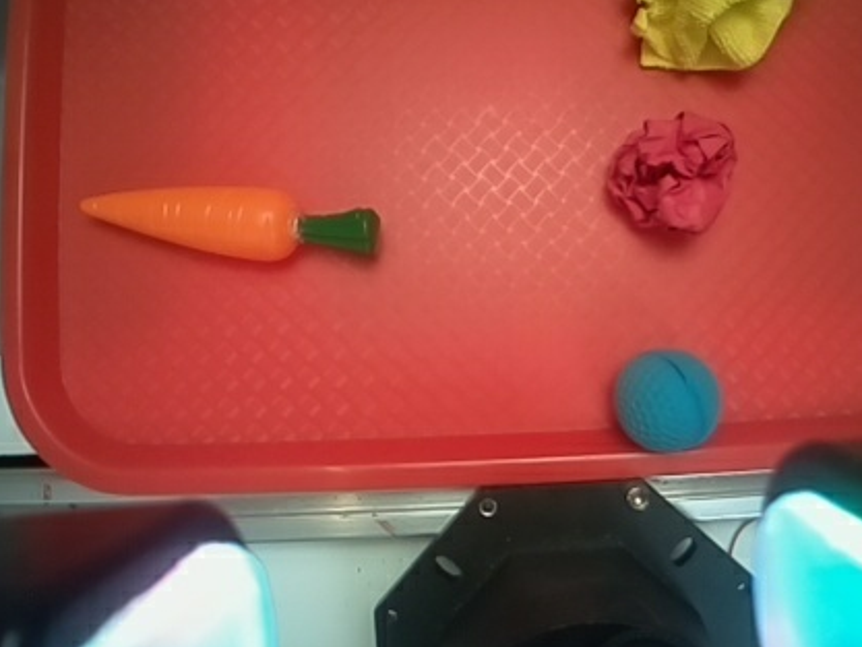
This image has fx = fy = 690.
If the picture were flipped upside down, would the blue ball be above the carrot?
Answer:
yes
If the carrot and the blue ball exchange spots in this image, where does the blue ball sit relative to the carrot, right or left?
Answer:
left
If you subtract the horizontal image position of the carrot from that of the blue ball, measured from the left edge, is the result positive?
Answer:
yes
